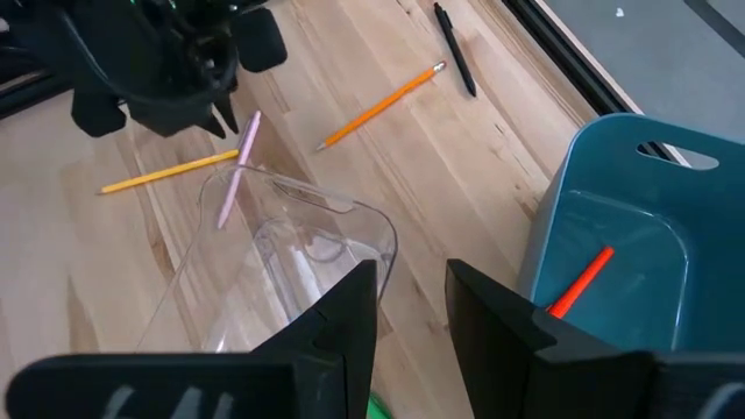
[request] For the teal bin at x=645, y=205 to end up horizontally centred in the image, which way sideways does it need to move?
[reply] left
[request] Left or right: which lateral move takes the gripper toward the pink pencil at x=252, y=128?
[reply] left
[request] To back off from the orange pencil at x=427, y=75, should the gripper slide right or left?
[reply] left
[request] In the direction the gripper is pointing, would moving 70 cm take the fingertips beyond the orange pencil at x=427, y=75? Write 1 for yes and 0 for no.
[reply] 1
